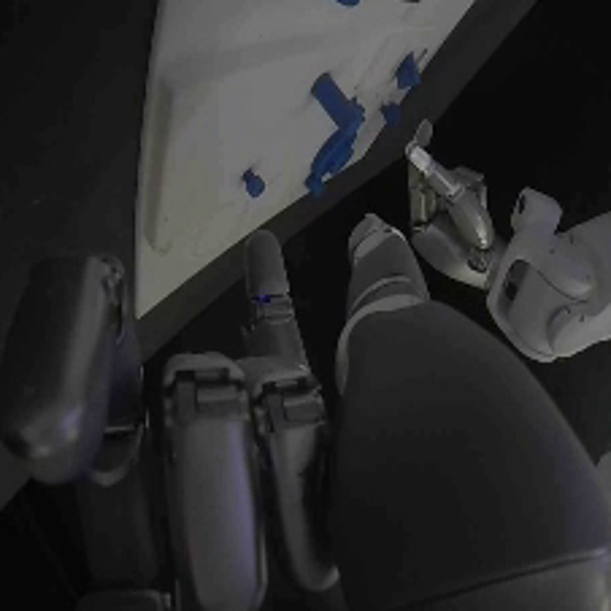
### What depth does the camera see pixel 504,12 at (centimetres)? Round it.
46 centimetres

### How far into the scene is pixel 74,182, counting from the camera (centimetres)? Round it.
16 centimetres

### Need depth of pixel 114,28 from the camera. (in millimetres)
120 millimetres

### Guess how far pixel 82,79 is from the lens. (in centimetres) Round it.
12 centimetres

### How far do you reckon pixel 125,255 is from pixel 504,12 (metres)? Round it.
0.61 metres

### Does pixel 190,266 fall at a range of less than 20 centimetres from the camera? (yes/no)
No

